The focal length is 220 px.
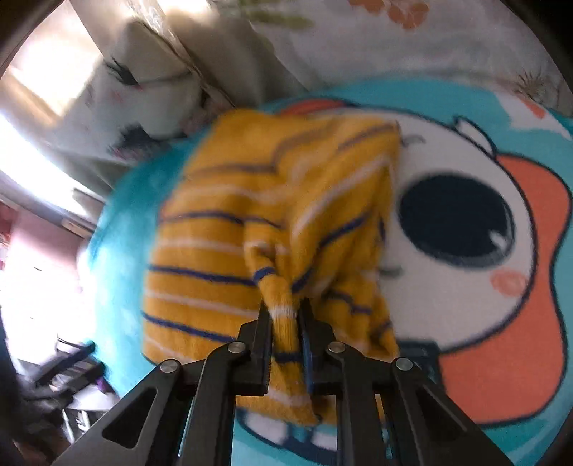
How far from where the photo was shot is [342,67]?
0.711 feet

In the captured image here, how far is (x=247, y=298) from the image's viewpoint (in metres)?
0.136

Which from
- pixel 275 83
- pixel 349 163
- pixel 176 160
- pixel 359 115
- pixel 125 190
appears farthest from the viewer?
pixel 125 190

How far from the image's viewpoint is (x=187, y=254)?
0.150 m

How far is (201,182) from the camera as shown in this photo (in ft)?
0.574

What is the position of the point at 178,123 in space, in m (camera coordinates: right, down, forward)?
(-0.188, -0.217, 0.318)

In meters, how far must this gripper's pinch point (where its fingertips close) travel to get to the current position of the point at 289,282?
0.024

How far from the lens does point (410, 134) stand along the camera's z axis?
0.179 meters

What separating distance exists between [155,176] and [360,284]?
0.457m

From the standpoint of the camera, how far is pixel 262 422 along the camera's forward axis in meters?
0.146

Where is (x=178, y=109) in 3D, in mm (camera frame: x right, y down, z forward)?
(-176, -226, 286)

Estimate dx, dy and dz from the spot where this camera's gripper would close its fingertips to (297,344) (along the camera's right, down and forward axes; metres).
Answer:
(0.005, 0.010, -0.033)

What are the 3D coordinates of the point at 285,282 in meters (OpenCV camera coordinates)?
(0.001, 0.019, 0.111)

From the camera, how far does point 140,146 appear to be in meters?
0.336

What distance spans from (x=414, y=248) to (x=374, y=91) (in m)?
0.216

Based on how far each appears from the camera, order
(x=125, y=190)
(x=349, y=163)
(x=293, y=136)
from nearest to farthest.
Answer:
1. (x=349, y=163)
2. (x=293, y=136)
3. (x=125, y=190)

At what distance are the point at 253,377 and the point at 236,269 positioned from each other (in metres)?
0.084

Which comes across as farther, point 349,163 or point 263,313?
point 349,163

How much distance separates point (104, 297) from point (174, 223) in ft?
1.233

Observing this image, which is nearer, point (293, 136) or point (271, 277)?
point (271, 277)

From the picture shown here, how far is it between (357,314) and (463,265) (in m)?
0.094

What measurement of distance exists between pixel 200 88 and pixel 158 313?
1.143 feet

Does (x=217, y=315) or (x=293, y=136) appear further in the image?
(x=293, y=136)

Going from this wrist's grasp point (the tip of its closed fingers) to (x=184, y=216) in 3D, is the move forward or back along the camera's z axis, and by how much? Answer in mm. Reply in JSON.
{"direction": "forward", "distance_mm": 36}

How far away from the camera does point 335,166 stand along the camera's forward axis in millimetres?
134

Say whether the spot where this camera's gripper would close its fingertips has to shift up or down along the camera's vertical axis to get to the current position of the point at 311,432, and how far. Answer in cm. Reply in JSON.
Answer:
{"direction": "down", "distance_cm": 11.1}

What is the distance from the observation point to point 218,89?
320mm
